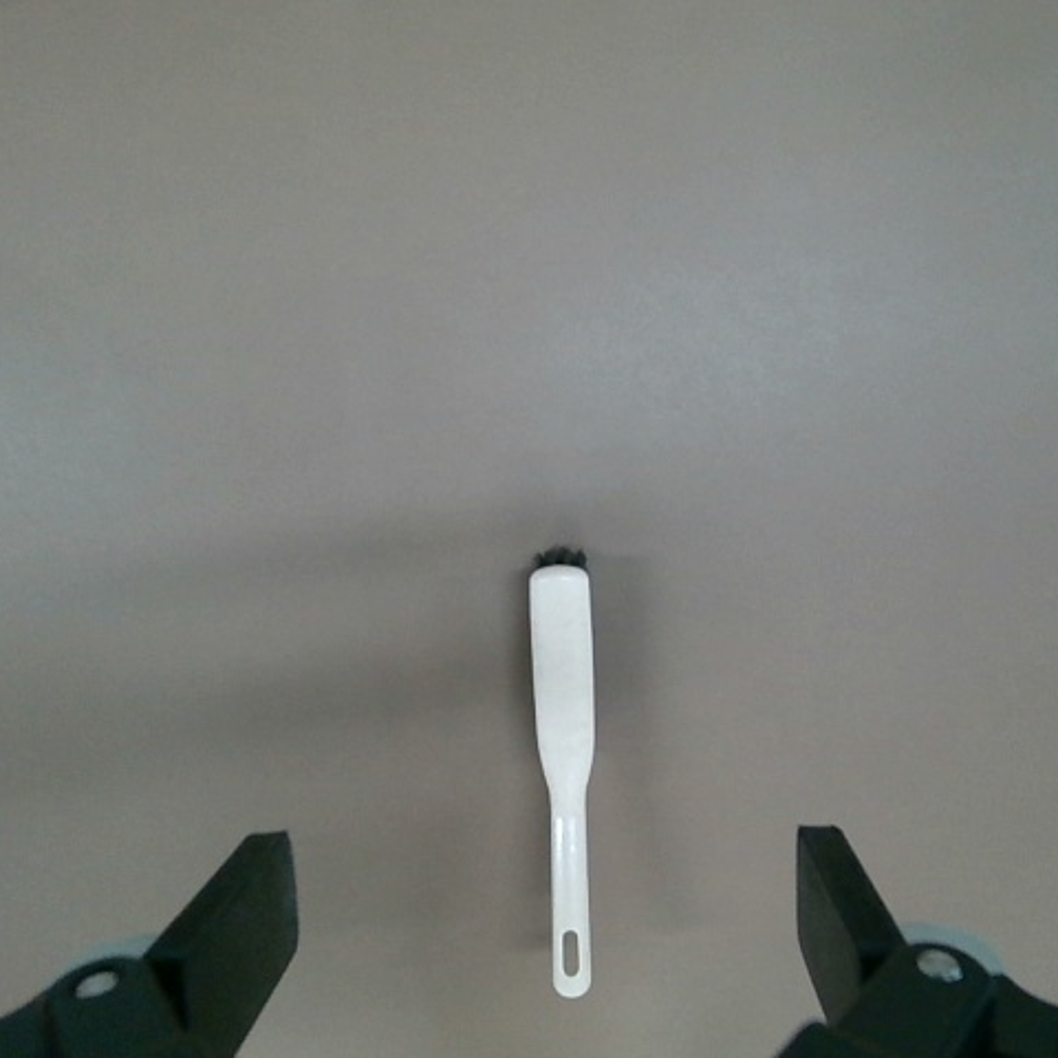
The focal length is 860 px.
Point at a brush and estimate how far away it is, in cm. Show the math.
Position in the image: (560, 596)
Edges: (557, 547), (579, 994)
Size in the image = √((579 - 557)² + (994 - 547)²) = 448 px
Actual size ≈ 29.1 cm
Distance from the camera = focal length · actual size / size in the image = 860 · 29.1 / 448 = 55.9 cm
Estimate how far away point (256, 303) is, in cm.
56.7
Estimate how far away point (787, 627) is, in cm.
60.1
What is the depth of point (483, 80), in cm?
54.8
